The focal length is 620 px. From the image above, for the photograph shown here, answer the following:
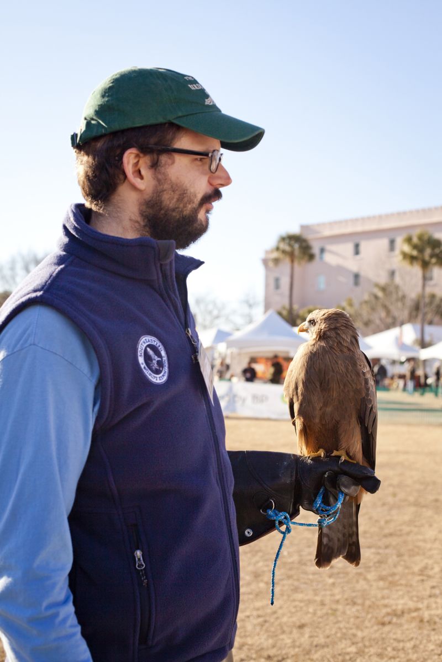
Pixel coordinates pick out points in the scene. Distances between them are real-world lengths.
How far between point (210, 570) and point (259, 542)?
16.2ft

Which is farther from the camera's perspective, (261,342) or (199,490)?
(261,342)

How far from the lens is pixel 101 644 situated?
4.94 ft

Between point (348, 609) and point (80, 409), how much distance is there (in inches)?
156

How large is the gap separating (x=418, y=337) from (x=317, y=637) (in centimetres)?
4026

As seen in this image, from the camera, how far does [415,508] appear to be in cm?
764

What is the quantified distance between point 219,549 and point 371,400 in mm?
2109

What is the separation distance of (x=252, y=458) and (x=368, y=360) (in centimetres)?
134

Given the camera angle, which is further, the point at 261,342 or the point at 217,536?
the point at 261,342

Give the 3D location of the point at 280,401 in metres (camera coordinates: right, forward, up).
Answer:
(1.72, 17.83, -2.04)

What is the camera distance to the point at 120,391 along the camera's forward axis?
1.48 metres

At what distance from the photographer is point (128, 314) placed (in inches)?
62.6

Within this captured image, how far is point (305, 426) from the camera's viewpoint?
365cm

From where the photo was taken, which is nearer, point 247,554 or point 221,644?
point 221,644

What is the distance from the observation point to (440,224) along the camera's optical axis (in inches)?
2421

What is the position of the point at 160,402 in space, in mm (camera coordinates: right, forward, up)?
(-153, 1564, -181)

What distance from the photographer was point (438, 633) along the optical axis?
426 cm

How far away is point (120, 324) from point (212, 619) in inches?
32.4

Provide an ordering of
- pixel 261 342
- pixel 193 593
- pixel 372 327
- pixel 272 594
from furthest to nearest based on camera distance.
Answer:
pixel 372 327
pixel 261 342
pixel 272 594
pixel 193 593

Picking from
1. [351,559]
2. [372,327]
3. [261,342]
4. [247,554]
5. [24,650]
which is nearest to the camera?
[24,650]

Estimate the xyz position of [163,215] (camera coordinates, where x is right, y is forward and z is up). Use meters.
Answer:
(-0.17, 1.83, 0.34)

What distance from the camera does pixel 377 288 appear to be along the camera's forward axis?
57062 millimetres

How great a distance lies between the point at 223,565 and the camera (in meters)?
1.68
